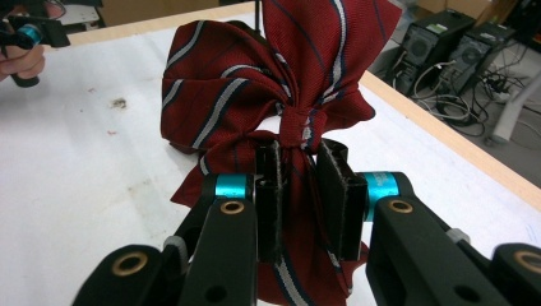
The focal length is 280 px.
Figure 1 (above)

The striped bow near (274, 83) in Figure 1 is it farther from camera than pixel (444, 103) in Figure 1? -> No.
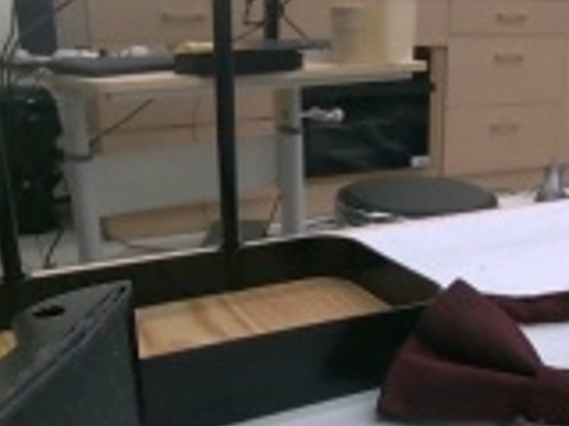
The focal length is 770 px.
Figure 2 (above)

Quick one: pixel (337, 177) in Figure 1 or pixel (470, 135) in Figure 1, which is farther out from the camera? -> Pixel (470, 135) in Figure 1.
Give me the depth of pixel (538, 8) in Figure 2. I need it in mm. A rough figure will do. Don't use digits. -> Three thousand forty millimetres.
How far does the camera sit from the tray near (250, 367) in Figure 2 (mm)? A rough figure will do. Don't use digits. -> Two hundred fifty-four millimetres.
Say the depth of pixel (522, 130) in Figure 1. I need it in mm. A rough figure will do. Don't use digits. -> One thousand four hundred twenty-seven millimetres.
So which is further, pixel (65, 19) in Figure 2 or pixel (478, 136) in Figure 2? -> Pixel (478, 136) in Figure 2.
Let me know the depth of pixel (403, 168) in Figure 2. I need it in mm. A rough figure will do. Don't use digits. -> Three thousand sixty-seven millimetres.
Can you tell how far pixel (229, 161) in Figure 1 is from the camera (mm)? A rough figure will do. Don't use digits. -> Ninety-five millimetres.
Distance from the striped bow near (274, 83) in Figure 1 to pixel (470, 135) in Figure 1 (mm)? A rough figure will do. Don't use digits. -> One thousand six hundred nine millimetres.
